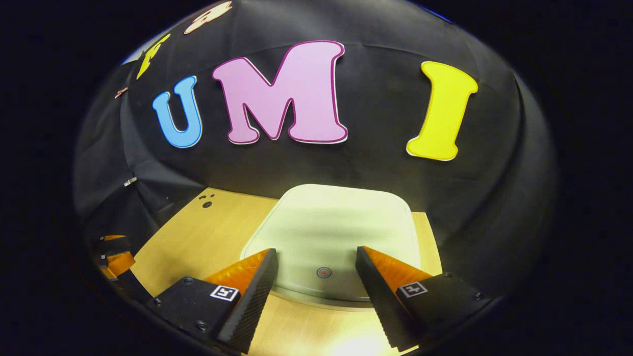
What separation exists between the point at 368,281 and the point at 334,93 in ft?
1.20

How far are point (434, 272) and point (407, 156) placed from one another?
0.40 meters

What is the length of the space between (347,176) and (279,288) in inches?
15.20

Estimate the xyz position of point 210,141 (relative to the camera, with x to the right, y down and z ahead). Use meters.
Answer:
(-0.363, -0.147, 0.470)

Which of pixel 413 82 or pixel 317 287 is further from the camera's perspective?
pixel 413 82

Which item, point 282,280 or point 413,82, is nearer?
point 282,280

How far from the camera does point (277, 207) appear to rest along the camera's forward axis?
0.772ft

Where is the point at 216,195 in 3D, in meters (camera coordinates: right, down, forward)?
(-0.510, 0.094, 0.718)

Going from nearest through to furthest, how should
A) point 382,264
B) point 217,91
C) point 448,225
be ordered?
1. point 382,264
2. point 217,91
3. point 448,225

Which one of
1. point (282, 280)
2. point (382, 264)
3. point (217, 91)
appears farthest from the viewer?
point (217, 91)

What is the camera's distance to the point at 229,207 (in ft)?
2.07

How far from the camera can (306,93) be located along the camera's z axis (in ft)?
1.05

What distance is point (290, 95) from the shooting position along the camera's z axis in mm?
329

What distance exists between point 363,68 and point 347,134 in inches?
7.19

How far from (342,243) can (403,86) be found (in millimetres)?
352

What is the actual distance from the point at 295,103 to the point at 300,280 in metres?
0.38

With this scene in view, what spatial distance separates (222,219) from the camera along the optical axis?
1.839 ft

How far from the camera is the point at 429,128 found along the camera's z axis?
30.0 centimetres

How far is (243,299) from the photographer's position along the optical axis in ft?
0.20

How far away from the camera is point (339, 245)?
0.17 metres

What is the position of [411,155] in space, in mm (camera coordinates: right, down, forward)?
(241, -66, 365)

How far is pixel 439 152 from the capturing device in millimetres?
329

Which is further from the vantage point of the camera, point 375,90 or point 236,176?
point 236,176
